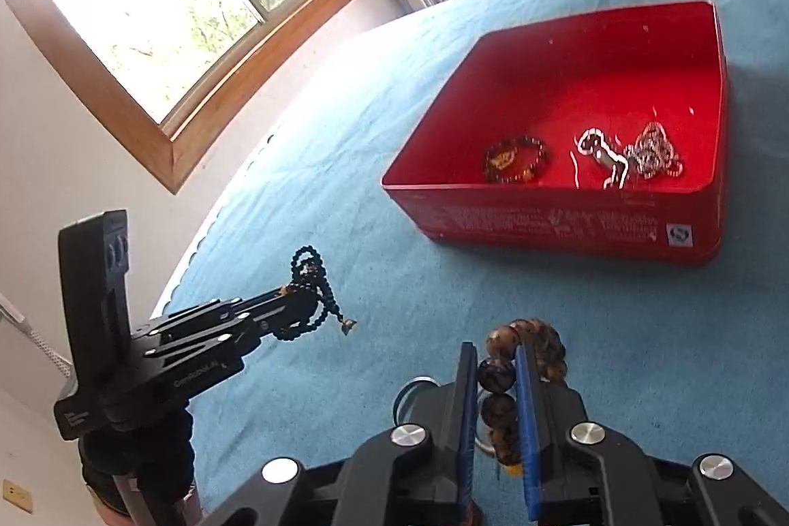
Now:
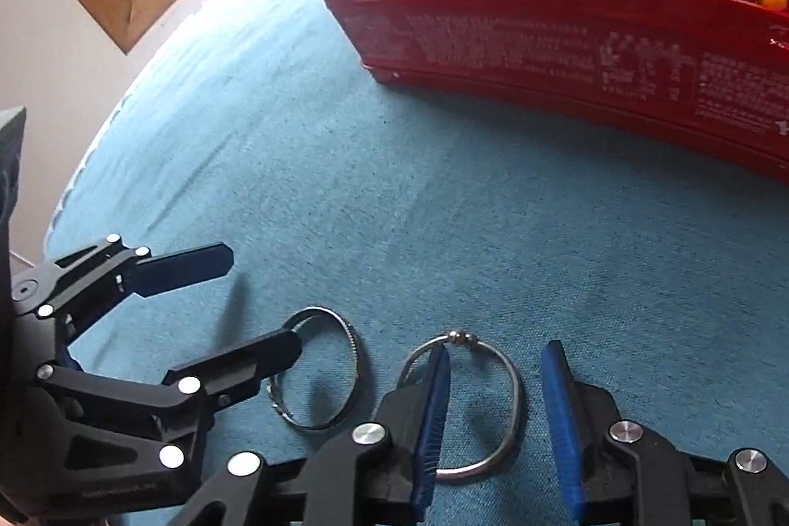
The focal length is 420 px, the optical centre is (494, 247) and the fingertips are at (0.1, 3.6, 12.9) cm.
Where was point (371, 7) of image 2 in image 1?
[419, 201]
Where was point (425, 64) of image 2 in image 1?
[459, 229]
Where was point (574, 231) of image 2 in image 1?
[553, 317]
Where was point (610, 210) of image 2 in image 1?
[571, 302]
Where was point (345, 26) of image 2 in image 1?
[403, 209]
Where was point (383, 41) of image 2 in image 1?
[430, 218]
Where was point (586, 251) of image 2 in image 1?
[560, 327]
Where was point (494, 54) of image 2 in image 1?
[497, 224]
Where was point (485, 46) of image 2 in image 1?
[491, 220]
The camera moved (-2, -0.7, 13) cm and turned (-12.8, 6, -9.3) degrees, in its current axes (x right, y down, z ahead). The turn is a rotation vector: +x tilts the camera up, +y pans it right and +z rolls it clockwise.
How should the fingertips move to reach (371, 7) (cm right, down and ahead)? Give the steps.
Same point in image 1: (419, 201)
Lens distortion: too large to triangulate
Depth by eye ≈ 15.8 cm
Right of the camera ≈ -5.4 cm
Down from the camera ≈ -10.6 cm
From the fingertips = (right, down, depth) − fingertips = (-5.4, -10.6, 15.8) − (0.1, 3.6, 12.9) = (-5.5, -14.2, 2.9) cm
Would closing now pinch that exact spot? no
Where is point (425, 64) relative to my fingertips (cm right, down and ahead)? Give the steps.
Same point in image 1: (459, 229)
Lens distortion: too large to triangulate
Depth by eye ≈ 18.0 cm
Right of the camera ≈ -3.2 cm
Down from the camera ≈ -8.5 cm
From the fingertips = (right, down, depth) − fingertips = (-3.2, -8.5, 18.0) − (0.1, 3.6, 12.9) = (-3.3, -12.1, 5.1) cm
Would closing now pinch that exact spot? no
